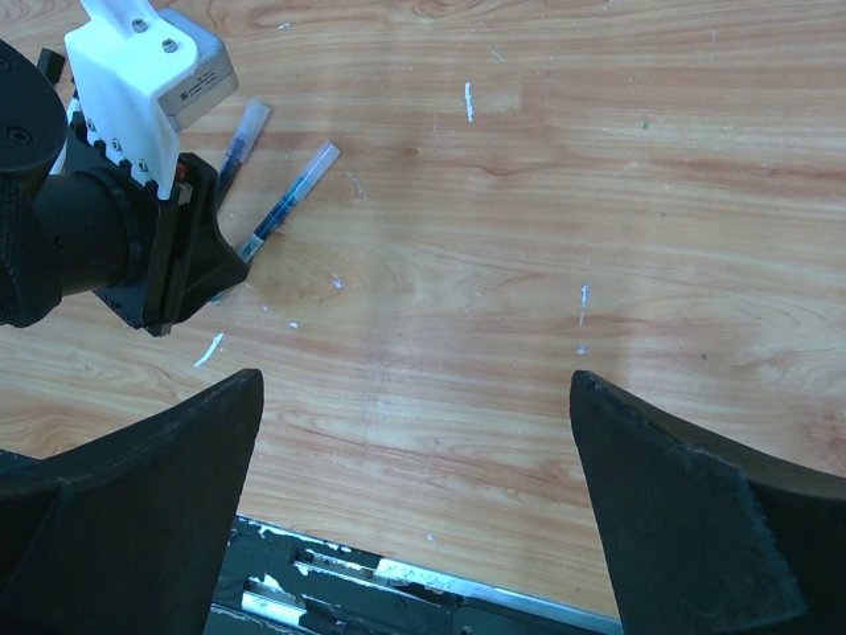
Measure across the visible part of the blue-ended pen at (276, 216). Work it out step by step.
Actual size ≈ 10.1 cm
Opposite edges: (243, 258), (334, 146)
Size in the image = √((334 - 243)² + (258 - 146)²) = 144 px
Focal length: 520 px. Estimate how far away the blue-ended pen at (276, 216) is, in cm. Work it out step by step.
Distance from the camera = focal length × actual size / size in the image = 520 × 10.1 / 144 = 36.5 cm
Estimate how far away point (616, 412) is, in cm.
11.6
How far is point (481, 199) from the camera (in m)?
0.321
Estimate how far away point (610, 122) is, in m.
0.301
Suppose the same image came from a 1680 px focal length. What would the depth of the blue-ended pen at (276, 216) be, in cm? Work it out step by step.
Distance from the camera = focal length × actual size / size in the image = 1680 × 10.1 / 144 = 117.8 cm
